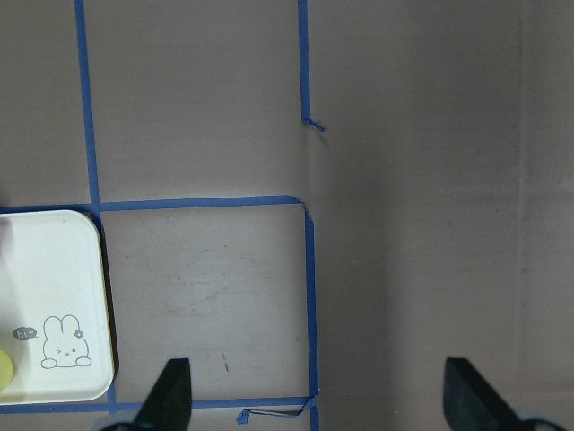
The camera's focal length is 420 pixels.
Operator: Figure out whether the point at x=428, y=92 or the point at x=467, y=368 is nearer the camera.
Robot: point at x=467, y=368
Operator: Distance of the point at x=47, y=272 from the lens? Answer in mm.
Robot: 475
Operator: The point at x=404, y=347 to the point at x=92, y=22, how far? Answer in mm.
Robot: 502
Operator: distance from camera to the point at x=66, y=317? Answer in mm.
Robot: 480
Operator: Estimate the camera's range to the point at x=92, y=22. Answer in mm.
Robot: 447
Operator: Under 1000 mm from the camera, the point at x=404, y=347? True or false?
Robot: True.
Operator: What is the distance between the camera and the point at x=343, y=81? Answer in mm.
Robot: 453
